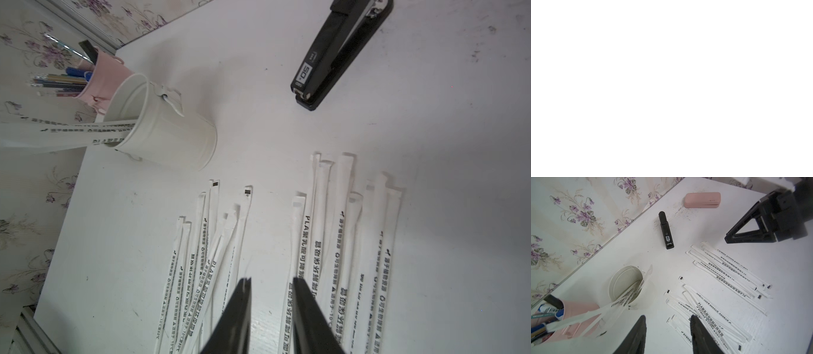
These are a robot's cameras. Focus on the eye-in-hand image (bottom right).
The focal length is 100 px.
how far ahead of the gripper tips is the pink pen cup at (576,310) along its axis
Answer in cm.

12.3

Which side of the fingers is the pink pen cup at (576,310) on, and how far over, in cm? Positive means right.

-25.1

